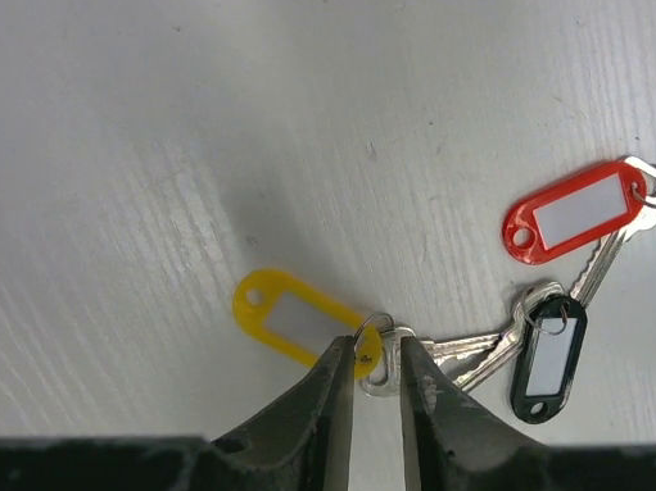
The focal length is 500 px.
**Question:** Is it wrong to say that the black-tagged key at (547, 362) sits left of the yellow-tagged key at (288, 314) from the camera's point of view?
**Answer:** Yes.

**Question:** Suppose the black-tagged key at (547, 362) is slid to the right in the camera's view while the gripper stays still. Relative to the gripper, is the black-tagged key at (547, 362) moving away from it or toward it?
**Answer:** Away from it.

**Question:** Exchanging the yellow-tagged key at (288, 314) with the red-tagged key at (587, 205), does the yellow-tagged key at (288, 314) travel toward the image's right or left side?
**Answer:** Right.

